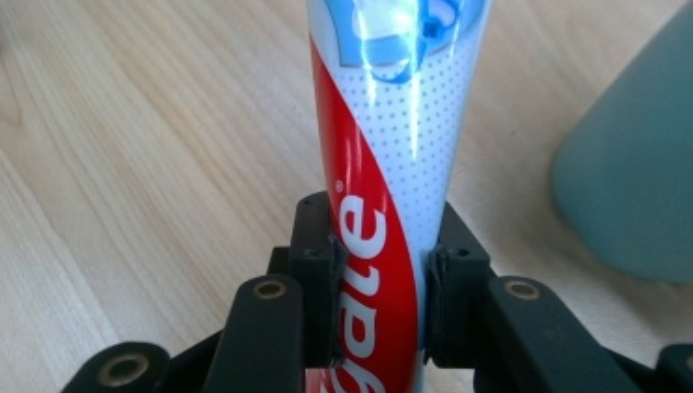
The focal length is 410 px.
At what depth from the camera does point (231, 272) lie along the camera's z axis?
16.4 centimetres

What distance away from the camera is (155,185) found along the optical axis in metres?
0.176

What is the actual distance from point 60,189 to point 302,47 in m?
0.128

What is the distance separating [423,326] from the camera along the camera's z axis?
0.272 ft

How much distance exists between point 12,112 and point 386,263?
209 mm

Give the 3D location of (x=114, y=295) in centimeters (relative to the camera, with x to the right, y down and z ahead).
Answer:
(-9.6, 4.1, 16.3)

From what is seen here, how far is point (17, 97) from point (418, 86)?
21.3cm

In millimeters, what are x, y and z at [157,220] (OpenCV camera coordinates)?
(-81, 10, 171)

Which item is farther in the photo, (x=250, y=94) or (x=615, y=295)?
(x=250, y=94)

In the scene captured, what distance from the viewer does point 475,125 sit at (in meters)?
0.179

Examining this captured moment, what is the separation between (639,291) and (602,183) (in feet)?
0.183

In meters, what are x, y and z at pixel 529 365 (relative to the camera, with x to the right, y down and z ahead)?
(0.025, 0.023, 0.055)

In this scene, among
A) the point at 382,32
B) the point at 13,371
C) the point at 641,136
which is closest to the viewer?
the point at 382,32

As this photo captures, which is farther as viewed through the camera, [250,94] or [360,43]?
[250,94]

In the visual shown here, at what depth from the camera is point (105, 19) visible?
202 millimetres

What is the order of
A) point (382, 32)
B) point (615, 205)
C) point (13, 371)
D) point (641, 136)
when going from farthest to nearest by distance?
point (13, 371)
point (615, 205)
point (641, 136)
point (382, 32)

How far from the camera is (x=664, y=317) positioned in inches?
6.10

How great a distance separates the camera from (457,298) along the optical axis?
0.254 ft

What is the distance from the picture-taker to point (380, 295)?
79mm

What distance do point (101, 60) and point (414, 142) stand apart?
0.190 m

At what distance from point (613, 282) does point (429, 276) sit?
0.388 ft

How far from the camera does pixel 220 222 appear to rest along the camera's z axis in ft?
0.559

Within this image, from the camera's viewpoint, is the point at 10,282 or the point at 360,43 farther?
the point at 10,282
